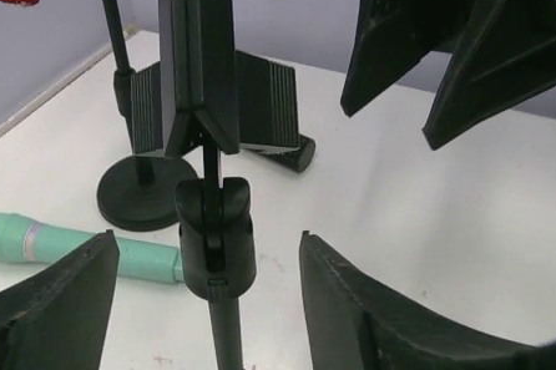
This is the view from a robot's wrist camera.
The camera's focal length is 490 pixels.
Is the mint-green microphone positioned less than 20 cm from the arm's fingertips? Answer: No.
